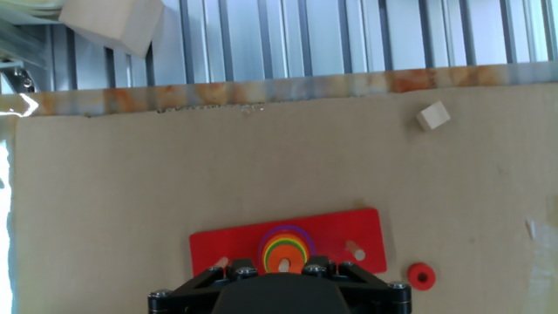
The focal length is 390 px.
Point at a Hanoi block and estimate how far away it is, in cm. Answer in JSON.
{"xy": [285, 254], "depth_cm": 32.4}
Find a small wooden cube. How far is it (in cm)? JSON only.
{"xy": [432, 115], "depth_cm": 36.5}
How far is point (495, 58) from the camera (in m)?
0.39
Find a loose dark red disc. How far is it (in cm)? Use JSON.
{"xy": [421, 275], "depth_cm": 37.5}
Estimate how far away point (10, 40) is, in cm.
36.3
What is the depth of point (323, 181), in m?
0.39
